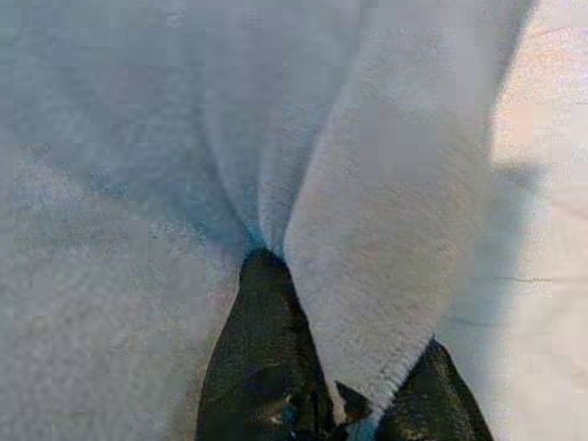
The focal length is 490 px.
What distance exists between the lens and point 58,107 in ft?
0.310

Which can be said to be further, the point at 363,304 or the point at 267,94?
the point at 267,94

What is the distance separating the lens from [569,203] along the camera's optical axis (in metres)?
0.323

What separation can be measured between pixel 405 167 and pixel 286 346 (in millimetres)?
37

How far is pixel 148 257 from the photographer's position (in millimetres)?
91

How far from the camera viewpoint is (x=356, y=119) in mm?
91

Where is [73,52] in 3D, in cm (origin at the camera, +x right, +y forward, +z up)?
(-4.3, 9.6, 3.3)

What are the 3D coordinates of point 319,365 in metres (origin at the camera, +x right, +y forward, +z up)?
(0.003, 0.066, -0.020)

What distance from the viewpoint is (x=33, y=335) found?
0.246 ft

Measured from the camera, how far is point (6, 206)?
0.085 m

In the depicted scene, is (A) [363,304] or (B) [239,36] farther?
(B) [239,36]

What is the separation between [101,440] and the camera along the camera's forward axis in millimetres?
69

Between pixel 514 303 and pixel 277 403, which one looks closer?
pixel 277 403

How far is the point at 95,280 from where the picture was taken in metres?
0.084

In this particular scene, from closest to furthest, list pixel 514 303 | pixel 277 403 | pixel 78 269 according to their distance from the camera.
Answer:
1. pixel 277 403
2. pixel 78 269
3. pixel 514 303

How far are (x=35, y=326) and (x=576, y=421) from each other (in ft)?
0.799

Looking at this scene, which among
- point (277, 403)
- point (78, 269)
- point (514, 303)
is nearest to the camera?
point (277, 403)

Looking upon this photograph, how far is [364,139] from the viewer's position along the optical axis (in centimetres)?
8.8

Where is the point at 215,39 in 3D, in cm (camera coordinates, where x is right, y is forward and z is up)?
(-1.6, 9.8, 3.6)

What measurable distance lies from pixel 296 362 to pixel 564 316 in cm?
25.1
